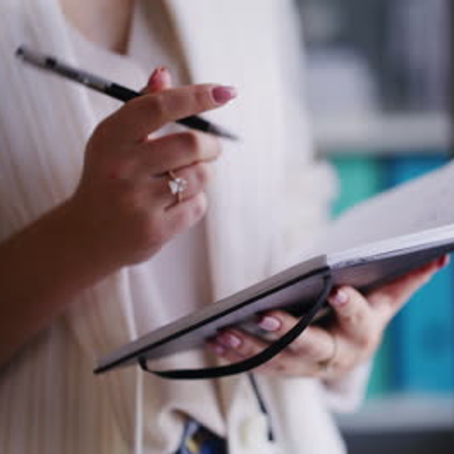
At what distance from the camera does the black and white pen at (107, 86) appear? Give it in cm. Roughly 52.0 cm.
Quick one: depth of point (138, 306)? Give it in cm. Somewhere near 59.7 cm.
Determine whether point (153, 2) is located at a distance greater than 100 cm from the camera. no
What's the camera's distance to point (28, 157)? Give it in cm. It's 56.3 cm away.
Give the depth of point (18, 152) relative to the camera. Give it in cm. It's roughly 56.0 cm from the lens.
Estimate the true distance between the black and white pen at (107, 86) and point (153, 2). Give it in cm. Estimated: 13.0 cm.
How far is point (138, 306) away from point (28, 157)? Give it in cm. Close to 11.2 cm.
